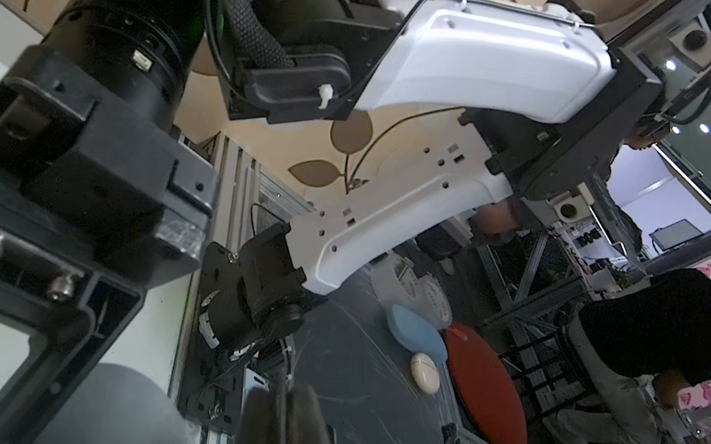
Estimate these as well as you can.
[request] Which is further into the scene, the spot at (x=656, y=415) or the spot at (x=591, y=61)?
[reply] The spot at (x=656, y=415)
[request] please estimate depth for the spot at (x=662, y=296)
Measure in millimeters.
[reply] 2501 mm
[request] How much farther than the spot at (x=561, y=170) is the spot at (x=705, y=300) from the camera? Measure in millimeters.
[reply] 2082 mm
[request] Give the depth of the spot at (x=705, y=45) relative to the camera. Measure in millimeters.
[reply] 654 mm
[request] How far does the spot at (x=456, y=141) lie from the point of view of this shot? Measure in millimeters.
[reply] 382 mm
